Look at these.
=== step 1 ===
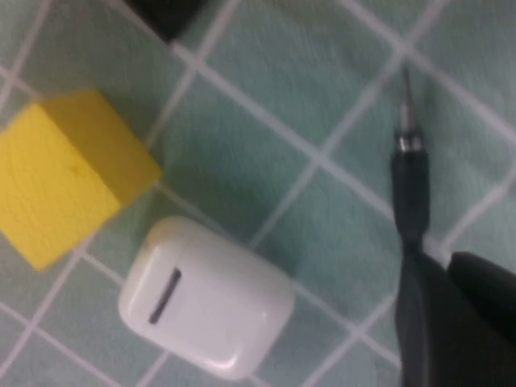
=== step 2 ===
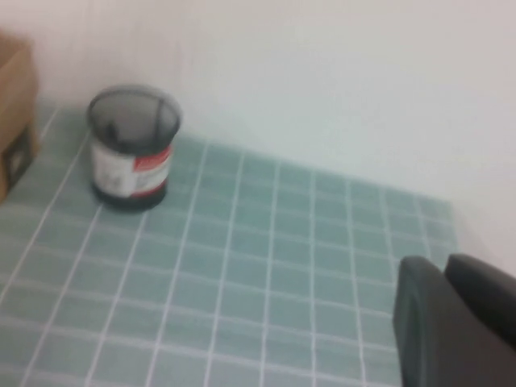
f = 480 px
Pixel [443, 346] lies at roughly 7.7 cm from the camera.
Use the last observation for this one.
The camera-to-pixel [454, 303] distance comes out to 9.1 cm.
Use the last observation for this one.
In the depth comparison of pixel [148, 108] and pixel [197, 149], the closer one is pixel [148, 108].
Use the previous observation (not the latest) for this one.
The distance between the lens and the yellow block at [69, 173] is 15.5 cm.
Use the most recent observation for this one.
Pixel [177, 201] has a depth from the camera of 58.8 cm.
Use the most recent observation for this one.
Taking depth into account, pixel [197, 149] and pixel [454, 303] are 59.5 cm apart.
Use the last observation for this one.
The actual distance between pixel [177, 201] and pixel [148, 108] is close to 11.4 cm.
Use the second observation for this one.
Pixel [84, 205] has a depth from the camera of 55.6 cm.
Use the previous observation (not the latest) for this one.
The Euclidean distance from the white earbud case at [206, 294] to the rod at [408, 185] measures 8.1 cm.
